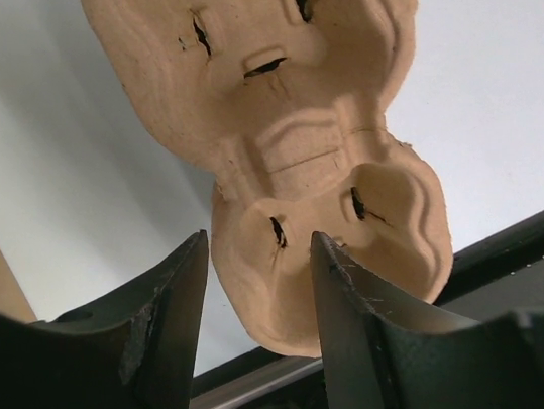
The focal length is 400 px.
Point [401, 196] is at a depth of 7.3in.
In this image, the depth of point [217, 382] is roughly 13.2in.
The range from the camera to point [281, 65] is 6.6in.
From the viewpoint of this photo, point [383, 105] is 6.1in away.
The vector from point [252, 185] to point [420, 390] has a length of 4.5in.
